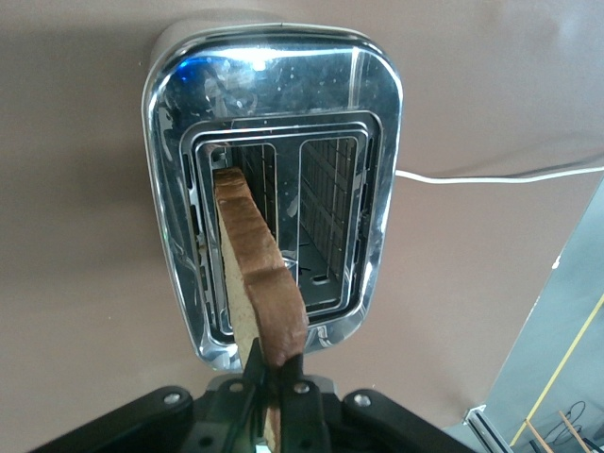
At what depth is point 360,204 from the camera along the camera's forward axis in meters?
0.26

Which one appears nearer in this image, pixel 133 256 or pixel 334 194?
pixel 334 194

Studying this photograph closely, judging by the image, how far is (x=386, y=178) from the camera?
9.78 inches

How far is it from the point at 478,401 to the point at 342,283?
2.738 ft

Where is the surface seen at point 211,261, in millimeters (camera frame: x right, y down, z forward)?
(-60, 22, 236)

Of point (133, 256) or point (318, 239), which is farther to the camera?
point (133, 256)

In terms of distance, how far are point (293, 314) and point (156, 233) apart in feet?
1.05

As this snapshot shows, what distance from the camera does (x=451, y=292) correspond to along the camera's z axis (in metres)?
0.64

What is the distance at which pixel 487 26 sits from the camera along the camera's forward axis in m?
0.41

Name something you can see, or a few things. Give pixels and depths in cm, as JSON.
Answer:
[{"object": "toaster", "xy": [274, 189], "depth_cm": 22.6}, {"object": "bread", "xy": [257, 274], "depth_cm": 14.8}]

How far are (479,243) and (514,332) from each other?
327mm

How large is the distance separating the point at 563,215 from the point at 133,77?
690mm

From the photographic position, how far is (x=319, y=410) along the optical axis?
10.6 centimetres

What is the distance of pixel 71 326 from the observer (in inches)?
17.13

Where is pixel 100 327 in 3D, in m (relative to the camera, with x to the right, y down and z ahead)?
(-0.253, 0.123, 0.449)

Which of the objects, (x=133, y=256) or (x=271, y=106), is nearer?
(x=271, y=106)

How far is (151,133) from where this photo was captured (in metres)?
0.19

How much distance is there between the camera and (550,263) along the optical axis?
2.287ft
